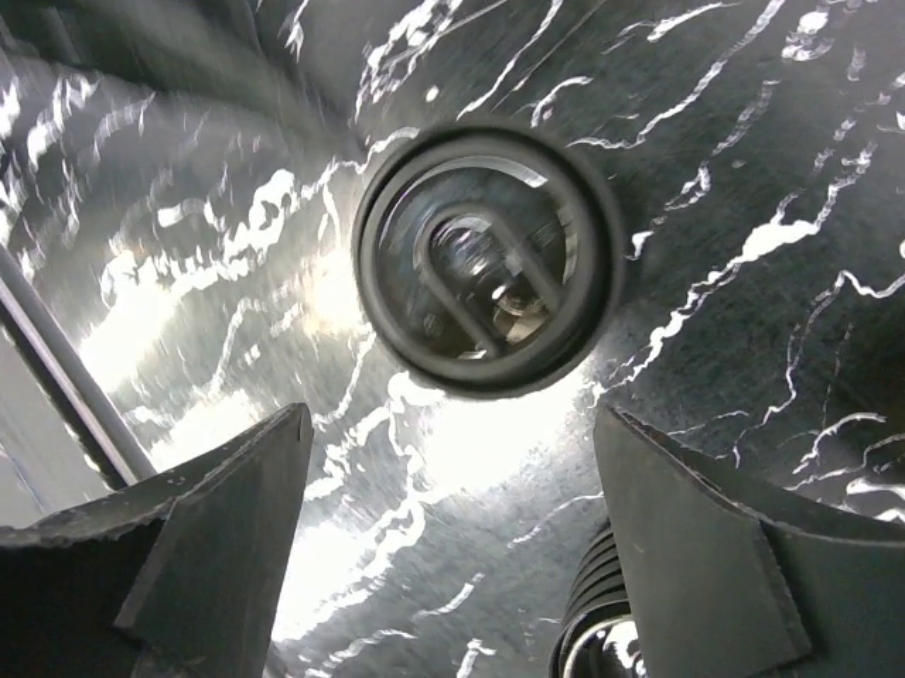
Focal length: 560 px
the round black coffee lid broader than 0.2 m
Return JSON. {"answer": false}
